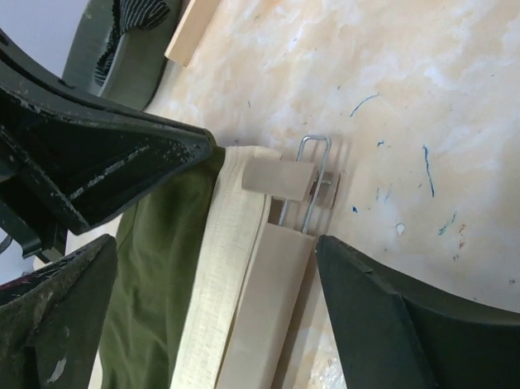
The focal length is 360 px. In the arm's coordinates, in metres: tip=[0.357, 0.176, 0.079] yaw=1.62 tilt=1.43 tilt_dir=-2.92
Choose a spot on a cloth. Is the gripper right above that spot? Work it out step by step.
Cloth: at (139, 8)
Where the gripper would land: (320, 270)
Gap right in the picture: about -0.133 m
Gap up in the picture: about 0.291 m
Picture right, in the arm's axes = (cos(yaw), sin(yaw)) = (cos(1.62), sin(1.62)) = (-0.049, 0.999)
Picture up, in the arm's axes = (-sin(yaw), cos(yaw)) = (-0.999, -0.049)
Move = gap right * picture right + gap up * picture up = -0.133 * (-0.049, 0.999) + 0.291 * (-0.999, -0.049) = (-0.284, -0.147) m
Target = tip + move = (0.357, 0.176) + (-0.284, -0.147) = (0.073, 0.029) m
Distance to move = sqrt((-0.284)^2 + (-0.147)^2) = 0.320 m
Lined up (within 0.02 m)? 0.320 >= 0.02, so no
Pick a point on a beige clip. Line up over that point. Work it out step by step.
Beige clip: at (285, 248)
Where the gripper would land: (320, 270)
Gap right in the picture: about -0.012 m
Gap up in the picture: about 0.013 m
Picture right, in the arm's axes = (cos(yaw), sin(yaw)) = (cos(1.62), sin(1.62)) = (-0.049, 0.999)
Picture up, in the arm's axes = (-sin(yaw), cos(yaw)) = (-0.999, -0.049)
Move = gap right * picture right + gap up * picture up = -0.012 * (-0.049, 0.999) + 0.013 * (-0.999, -0.049) = (-0.012, -0.013) m
Target = tip + move = (0.357, 0.176) + (-0.012, -0.013) = (0.345, 0.163) m
Distance to move = sqrt((-0.012)^2 + (-0.013)^2) = 0.018 m
Lined up already (within 0.02 m)? 0.018 < 0.02, so yes
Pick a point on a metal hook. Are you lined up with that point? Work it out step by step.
Metal hook: at (312, 136)
Where the gripper would land: (320, 270)
Gap right in the picture: about 0.009 m, after correcting for the viewing angle (in raw pixels, the point is left of the landing spot)
Gap up in the picture: about 0.080 m
Picture right, in the arm's axes = (cos(yaw), sin(yaw)) = (cos(1.62), sin(1.62)) = (-0.049, 0.999)
Picture up, in the arm's axes = (-sin(yaw), cos(yaw)) = (-0.999, -0.049)
Move = gap right * picture right + gap up * picture up = 0.009 * (-0.049, 0.999) + 0.080 * (-0.999, -0.049) = (-0.080, 0.005) m
Target = tip + move = (0.357, 0.176) + (-0.080, 0.005) = (0.277, 0.181) m
Distance to move = sqrt((-0.080)^2 + 0.005^2) = 0.080 m
Lined up (within 0.02 m)? 0.080 >= 0.02, so no
